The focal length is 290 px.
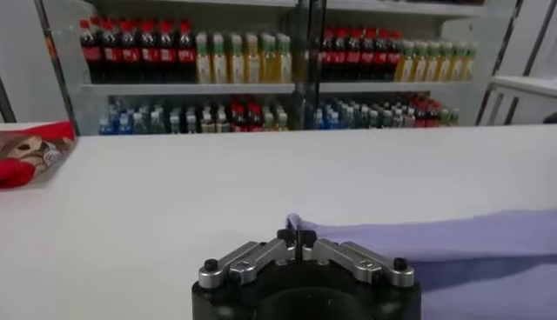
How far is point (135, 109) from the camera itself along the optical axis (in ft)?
4.493

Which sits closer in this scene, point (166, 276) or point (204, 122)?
point (166, 276)

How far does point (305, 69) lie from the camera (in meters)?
1.218

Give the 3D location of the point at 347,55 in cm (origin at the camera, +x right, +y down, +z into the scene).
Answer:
(32.3, -51.2, 133.9)

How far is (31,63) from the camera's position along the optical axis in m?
1.591

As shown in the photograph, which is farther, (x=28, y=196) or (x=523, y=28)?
(x=523, y=28)

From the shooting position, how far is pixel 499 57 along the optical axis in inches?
54.57

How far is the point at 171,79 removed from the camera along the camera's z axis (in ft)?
3.994

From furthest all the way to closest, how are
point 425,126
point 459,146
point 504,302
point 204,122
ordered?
point 425,126 > point 204,122 > point 459,146 > point 504,302

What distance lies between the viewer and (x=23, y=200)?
0.341m

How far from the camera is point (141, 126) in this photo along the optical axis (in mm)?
1247

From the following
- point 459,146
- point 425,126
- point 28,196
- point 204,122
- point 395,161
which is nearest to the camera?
point 28,196

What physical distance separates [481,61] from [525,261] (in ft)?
5.184

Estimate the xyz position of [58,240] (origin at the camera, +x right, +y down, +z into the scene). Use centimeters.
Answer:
(-22.3, 7.7, 28.7)

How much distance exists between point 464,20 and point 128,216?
1.935m

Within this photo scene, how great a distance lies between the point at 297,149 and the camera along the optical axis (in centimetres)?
49.9

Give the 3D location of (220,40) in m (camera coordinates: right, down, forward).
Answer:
(-0.245, -0.523, 1.206)

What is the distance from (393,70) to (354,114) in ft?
0.939

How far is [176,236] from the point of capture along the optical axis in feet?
0.986

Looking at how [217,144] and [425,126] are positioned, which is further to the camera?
[425,126]

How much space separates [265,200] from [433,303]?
0.207 m

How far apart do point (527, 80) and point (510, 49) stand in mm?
1218

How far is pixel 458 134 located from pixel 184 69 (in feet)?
3.456
